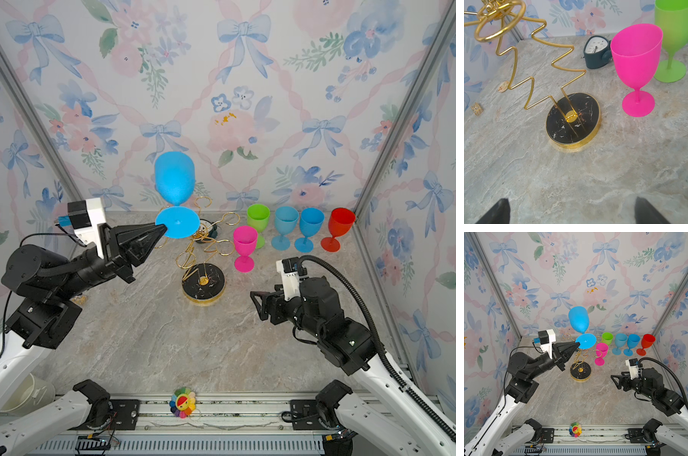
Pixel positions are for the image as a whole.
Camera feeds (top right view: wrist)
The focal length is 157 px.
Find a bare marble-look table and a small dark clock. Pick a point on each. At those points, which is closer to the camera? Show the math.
Bare marble-look table: at (626, 171), depth ~ 32.2 cm
Small dark clock: at (596, 52), depth ~ 47.9 cm
Depths: 32.2 < 47.9
Answer: bare marble-look table
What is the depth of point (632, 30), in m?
0.29
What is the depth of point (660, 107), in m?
0.37
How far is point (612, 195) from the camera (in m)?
0.31
